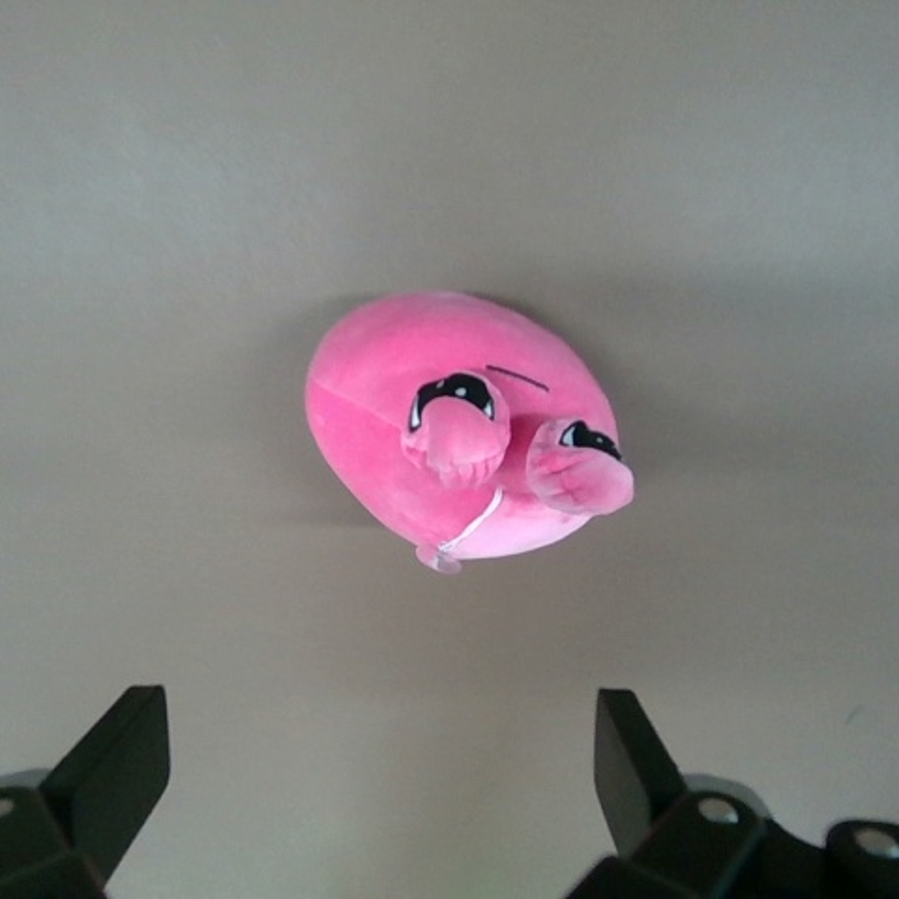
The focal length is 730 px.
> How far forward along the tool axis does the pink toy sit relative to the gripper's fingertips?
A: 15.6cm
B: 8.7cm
A
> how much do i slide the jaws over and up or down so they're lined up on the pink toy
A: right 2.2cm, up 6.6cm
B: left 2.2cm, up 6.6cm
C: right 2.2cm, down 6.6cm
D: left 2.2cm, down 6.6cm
A
